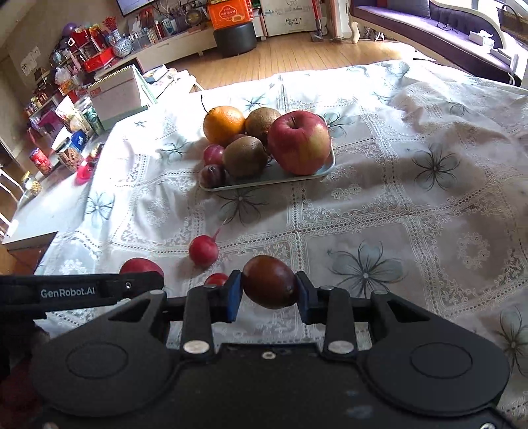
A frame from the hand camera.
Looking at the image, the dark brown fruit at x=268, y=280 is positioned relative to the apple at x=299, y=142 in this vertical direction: down.
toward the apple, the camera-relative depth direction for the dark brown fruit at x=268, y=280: farther
